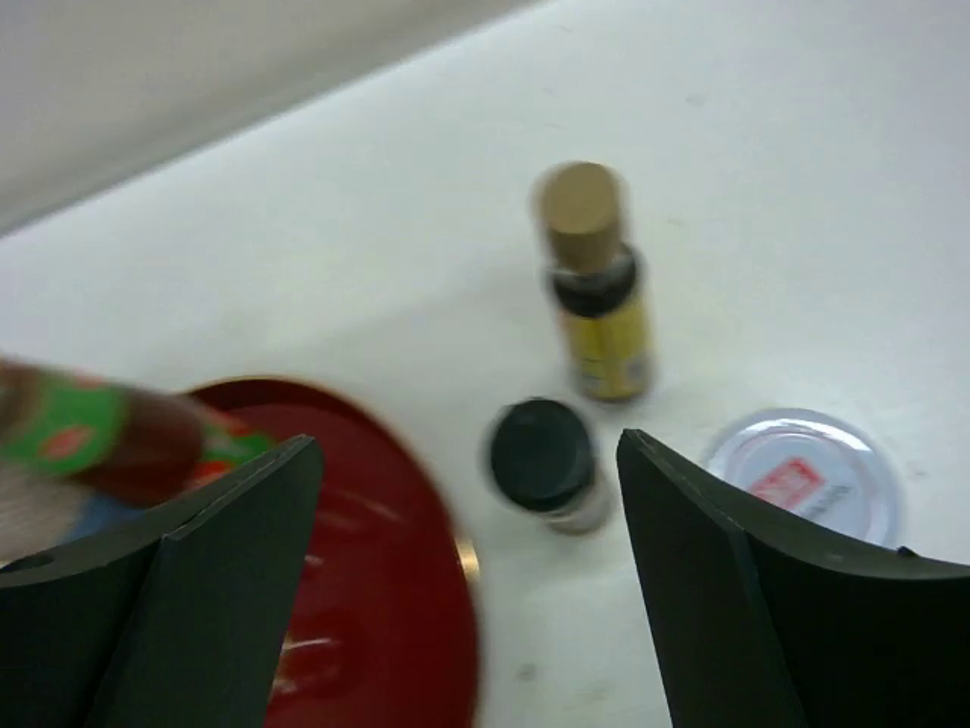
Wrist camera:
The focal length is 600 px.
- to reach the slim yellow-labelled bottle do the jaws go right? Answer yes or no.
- yes
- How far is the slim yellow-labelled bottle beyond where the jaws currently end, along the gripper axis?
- Close to 7.7 cm.
